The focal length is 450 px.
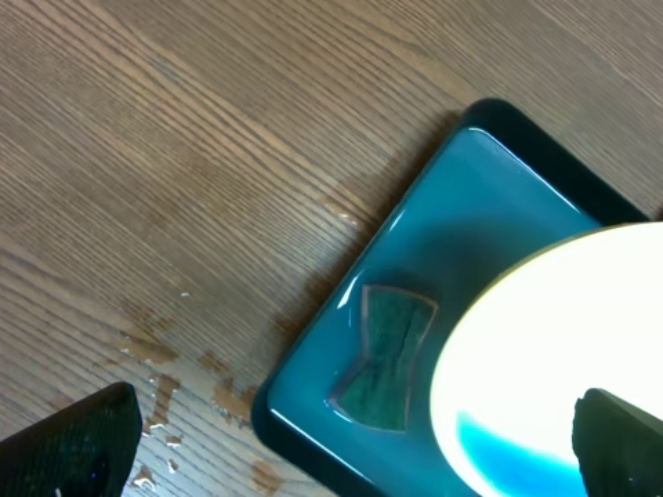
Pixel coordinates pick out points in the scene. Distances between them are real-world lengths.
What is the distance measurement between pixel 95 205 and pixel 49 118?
0.07m

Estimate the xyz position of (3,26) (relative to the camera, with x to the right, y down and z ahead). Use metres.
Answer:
(-0.218, -0.148, 0.311)

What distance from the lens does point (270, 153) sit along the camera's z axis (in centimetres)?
32.0

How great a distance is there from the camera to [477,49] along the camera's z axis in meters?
0.34

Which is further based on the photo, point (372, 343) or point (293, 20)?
point (293, 20)

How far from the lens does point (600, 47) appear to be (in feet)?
1.14

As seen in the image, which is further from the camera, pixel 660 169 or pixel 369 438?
pixel 660 169

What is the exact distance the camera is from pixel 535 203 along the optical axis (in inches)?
12.90

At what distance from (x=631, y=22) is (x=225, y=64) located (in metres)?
0.33

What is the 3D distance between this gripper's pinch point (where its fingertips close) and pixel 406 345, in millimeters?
206

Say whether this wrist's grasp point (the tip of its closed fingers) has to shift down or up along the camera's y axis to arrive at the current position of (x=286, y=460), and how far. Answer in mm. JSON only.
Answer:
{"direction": "down", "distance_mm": 94}

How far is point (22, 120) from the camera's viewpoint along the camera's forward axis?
308mm

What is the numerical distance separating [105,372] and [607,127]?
411mm

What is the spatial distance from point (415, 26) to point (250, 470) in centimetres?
34.0

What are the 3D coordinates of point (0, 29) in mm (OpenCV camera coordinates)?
(-220, -146, 311)

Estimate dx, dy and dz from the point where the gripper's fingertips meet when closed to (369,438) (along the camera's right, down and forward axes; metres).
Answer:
(0.022, 0.098, 0.216)

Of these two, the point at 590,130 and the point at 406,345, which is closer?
the point at 406,345

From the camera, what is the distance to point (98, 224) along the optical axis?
308mm

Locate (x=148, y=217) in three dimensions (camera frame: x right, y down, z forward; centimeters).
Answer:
(-12.3, -2.1, 31.1)

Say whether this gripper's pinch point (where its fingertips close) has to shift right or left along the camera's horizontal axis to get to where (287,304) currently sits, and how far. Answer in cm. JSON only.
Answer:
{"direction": "left", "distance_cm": 3.5}

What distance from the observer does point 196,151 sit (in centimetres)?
31.6

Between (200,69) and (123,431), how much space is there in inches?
11.20

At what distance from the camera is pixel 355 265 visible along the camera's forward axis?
311 mm

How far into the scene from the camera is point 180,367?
1.005 ft
